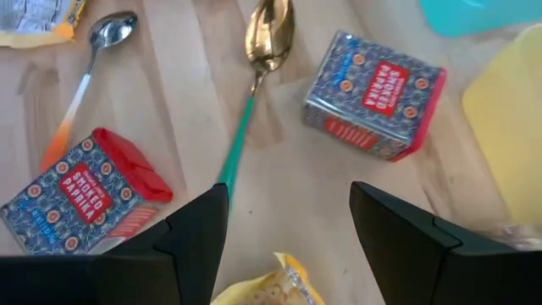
**Question:** Is the utensil at pixel (x=113, y=28) positioned less than 38cm from the arm's fingertips?
**Answer:** Yes

**Question:** In this image, how far are the gripper's fingertips from the packet at pixel (x=283, y=288)? Tell me briefly.
**Answer:** My estimate: 8.7cm.

